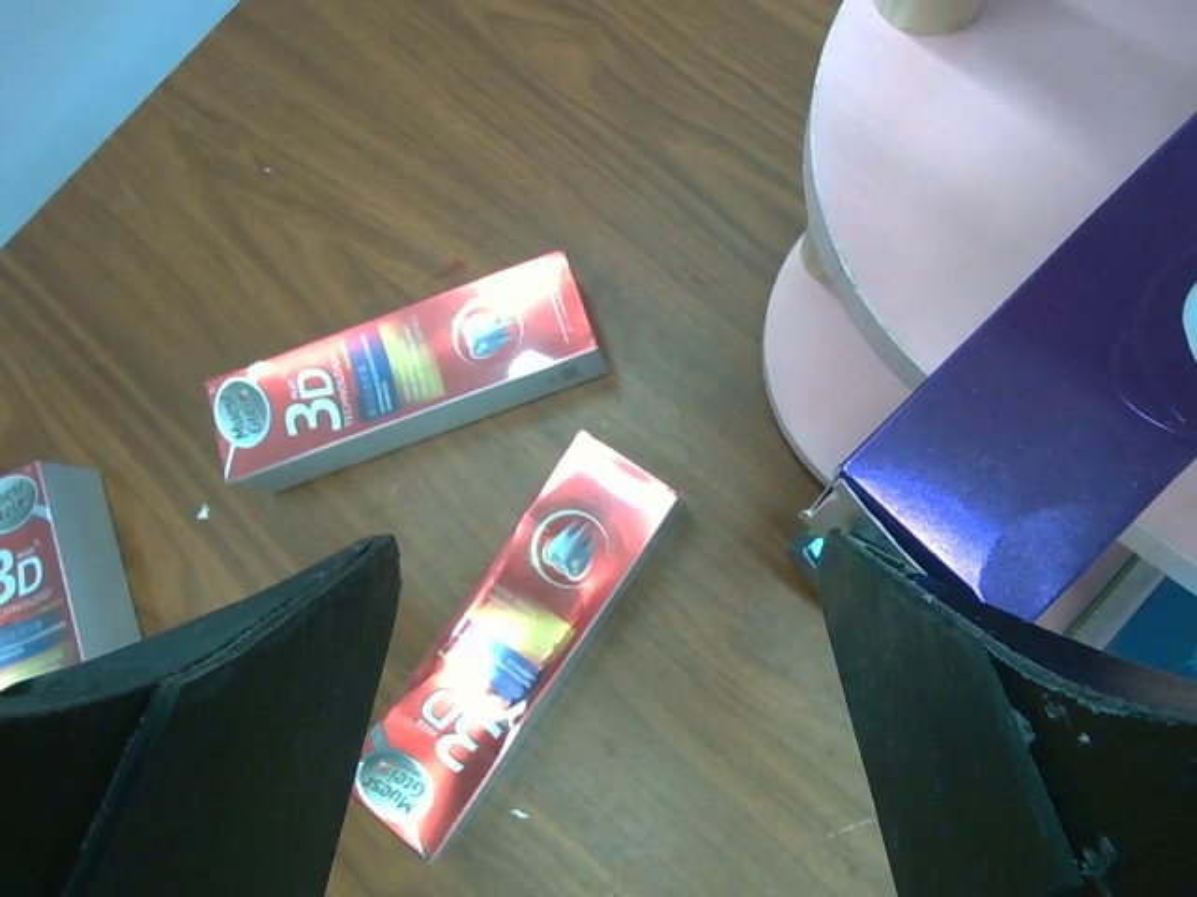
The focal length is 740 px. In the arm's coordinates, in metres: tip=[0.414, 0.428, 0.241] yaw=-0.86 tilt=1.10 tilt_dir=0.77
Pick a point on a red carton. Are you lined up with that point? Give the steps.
Red carton: at (575, 550)
Spot straight below the gripper: (659, 595)
Error right in the picture ≈ -0.035 m
Error up in the picture ≈ 0.019 m
Picture right, in the arm's axes = (cos(yaw), sin(yaw)) = (cos(-0.86), sin(-0.86)) = (0.652, -0.758)
Picture up, in the arm's axes = (-sin(yaw), cos(yaw)) = (0.758, 0.652)
Move = error right × picture right + error up × picture up = -0.035 × (0.652, -0.758) + 0.019 × (0.758, 0.652) = (-0.008, 0.039) m
Goal = tip + move = (0.414, 0.428) + (-0.008, 0.039) = (0.406, 0.467) m
Distance to move = √((-0.008)² + 0.039²) = 0.040 m
Lined up (within 0.02 m)? 0.040 ≥ 0.02, so no
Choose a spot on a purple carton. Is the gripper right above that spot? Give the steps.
Purple carton: at (1053, 425)
Spot straight below the gripper: (659, 595)
Error right in the picture ≈ 0.078 m
Error up in the picture ≈ 0.017 m
Picture right, in the arm's axes = (cos(yaw), sin(yaw)) = (cos(-0.86), sin(-0.86)) = (0.652, -0.758)
Picture up, in the arm's axes = (-sin(yaw), cos(yaw)) = (0.758, 0.652)
Move = error right × picture right + error up × picture up = 0.078 × (0.652, -0.758) + 0.017 × (0.758, 0.652) = (0.064, -0.048) m
Goal = tip + move = (0.414, 0.428) + (0.064, -0.048) = (0.478, 0.380) m
Distance to move = √(0.064² + (-0.048)²) = 0.080 m
Lined up (within 0.02 m)? 0.080 ≥ 0.02, so no
